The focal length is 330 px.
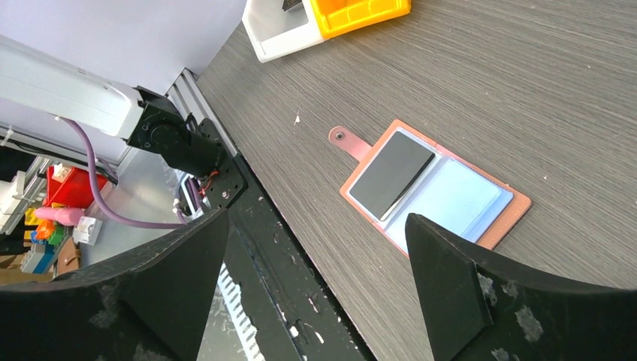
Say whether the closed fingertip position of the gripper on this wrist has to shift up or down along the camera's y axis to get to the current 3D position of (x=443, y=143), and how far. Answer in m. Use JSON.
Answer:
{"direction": "up", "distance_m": 0.055}

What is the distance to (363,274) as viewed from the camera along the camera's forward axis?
32.8 centimetres

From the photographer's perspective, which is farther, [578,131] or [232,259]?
[232,259]

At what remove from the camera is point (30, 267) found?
2.499ft

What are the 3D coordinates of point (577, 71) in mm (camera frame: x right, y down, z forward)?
(219, -95, 274)

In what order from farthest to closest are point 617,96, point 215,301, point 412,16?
point 215,301
point 412,16
point 617,96

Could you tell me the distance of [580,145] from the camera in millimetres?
257

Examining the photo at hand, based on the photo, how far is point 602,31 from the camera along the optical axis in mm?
273

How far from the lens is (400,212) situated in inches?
12.30

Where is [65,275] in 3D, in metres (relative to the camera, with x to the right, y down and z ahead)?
(-0.060, 0.022, 0.076)

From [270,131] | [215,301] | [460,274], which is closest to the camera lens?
[460,274]

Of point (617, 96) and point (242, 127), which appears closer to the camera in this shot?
point (617, 96)

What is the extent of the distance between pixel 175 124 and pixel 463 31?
36.9 centimetres

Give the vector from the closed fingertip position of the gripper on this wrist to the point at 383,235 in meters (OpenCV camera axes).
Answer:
(0.067, 0.038, 0.179)

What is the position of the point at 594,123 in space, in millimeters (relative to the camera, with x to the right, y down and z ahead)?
(218, -46, 256)

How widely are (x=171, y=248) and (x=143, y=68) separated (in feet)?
2.340

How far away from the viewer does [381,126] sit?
1.218 feet

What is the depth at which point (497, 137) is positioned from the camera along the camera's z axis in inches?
11.61

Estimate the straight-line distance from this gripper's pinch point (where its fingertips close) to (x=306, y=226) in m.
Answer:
0.243

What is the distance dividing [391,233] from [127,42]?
2.088 feet

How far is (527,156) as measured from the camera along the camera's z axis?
0.275 meters

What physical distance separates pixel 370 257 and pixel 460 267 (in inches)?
9.62

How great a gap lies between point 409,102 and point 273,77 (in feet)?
0.820

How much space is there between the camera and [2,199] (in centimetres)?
107.2

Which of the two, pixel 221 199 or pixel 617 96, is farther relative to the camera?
pixel 221 199

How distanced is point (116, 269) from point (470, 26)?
1.276ft

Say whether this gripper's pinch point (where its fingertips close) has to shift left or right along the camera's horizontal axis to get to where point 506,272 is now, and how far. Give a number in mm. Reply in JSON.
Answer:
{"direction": "right", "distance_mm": 48}
